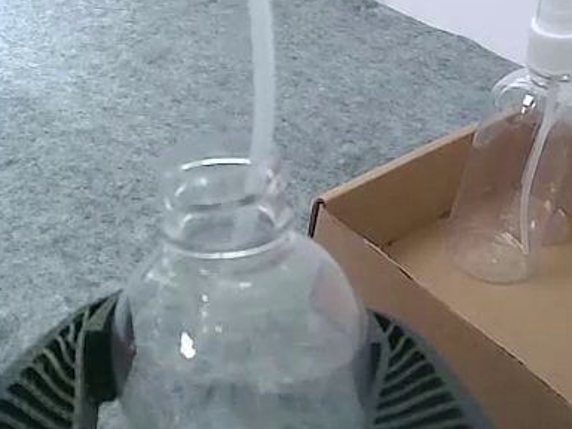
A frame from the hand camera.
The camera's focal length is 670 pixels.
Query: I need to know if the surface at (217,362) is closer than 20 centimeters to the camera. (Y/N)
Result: Y
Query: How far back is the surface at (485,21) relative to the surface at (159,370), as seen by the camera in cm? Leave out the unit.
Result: 45.8
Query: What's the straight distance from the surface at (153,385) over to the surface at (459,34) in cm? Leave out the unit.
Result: 53.0
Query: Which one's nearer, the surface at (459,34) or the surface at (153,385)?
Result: surface at (153,385)
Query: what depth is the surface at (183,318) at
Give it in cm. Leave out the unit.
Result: 10.8
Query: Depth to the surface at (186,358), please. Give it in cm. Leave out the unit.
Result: 10.7
